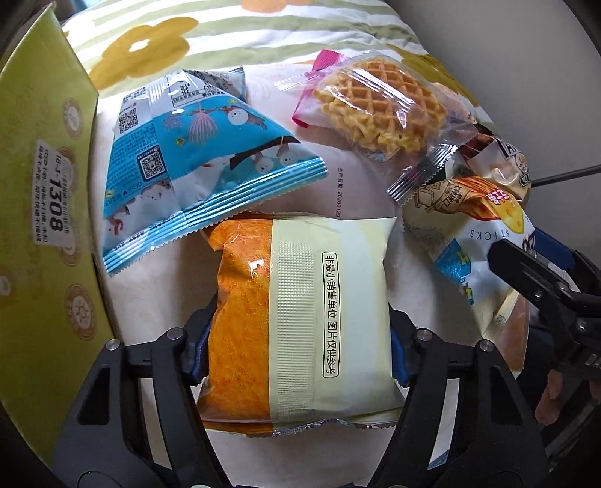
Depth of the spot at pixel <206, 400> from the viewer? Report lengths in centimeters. Roughly 6.5 centimeters.
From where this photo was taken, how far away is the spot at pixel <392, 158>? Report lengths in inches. The spot at pixel <392, 158> sits about 5.2 inches away.
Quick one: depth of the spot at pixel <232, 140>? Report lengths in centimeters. It's 10.0 centimeters away.
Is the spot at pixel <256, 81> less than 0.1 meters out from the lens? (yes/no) no
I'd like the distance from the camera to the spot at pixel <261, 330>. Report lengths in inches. Maybe 3.0 inches.
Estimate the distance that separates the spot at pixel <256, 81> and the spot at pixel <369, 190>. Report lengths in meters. About 0.141 meters, straight-line.
